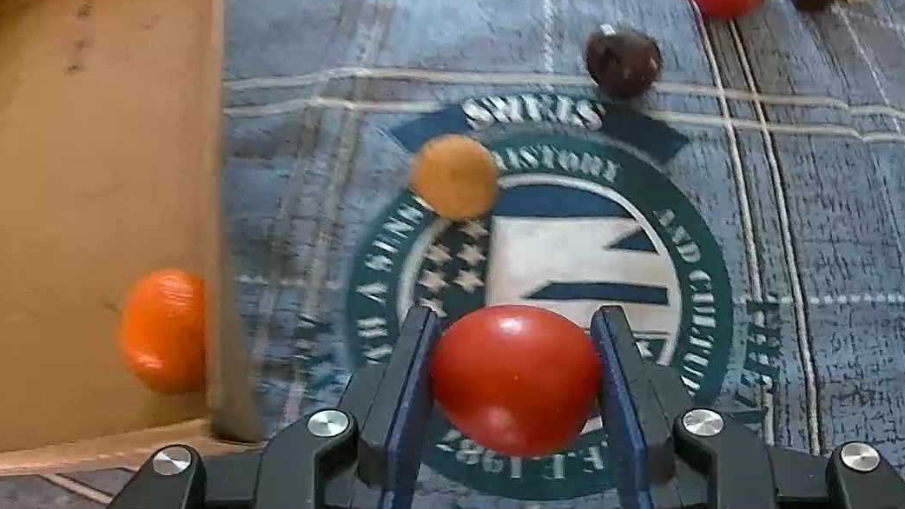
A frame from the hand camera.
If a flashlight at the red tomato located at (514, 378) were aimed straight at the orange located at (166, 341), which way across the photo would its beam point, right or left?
left

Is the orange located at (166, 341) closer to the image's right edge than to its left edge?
no

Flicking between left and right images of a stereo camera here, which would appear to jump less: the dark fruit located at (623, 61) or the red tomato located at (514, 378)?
the dark fruit

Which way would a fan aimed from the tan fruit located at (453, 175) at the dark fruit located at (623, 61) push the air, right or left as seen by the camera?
right

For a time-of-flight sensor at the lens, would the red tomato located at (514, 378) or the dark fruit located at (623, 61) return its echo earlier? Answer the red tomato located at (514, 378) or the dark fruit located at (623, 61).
the red tomato

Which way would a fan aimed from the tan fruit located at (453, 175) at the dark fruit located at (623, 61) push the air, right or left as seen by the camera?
right

